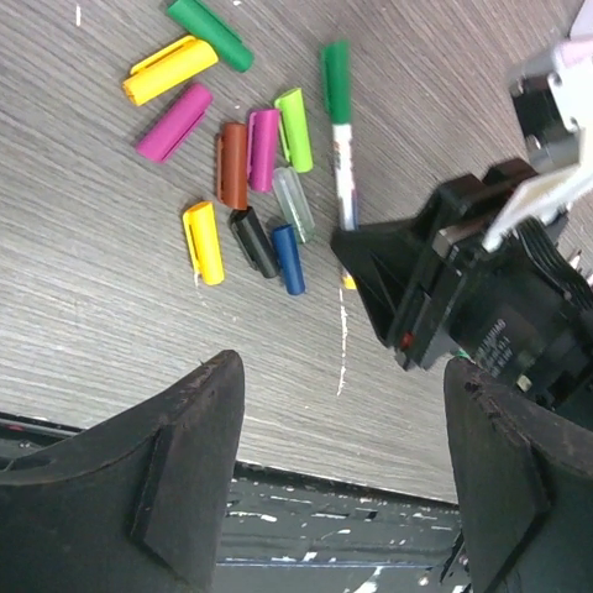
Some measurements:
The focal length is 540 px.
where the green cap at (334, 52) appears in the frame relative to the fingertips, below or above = above
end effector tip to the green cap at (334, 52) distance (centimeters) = 18.8
